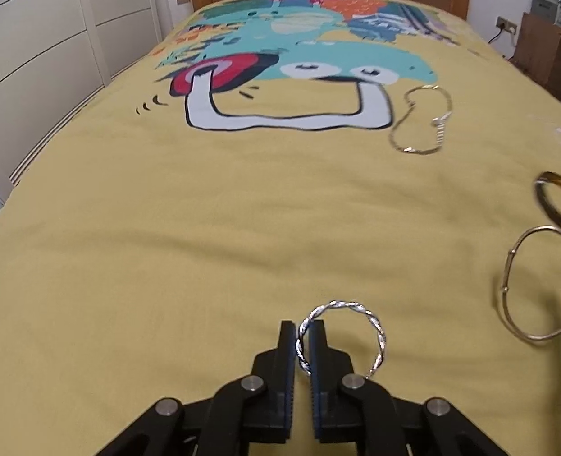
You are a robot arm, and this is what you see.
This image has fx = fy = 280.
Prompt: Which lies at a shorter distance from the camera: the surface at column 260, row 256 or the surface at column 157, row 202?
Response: the surface at column 260, row 256

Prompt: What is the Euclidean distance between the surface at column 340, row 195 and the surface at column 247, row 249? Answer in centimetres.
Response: 7.5 cm

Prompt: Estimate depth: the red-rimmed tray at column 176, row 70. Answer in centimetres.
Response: I'd need a view that shows the red-rimmed tray, and this one doesn't.

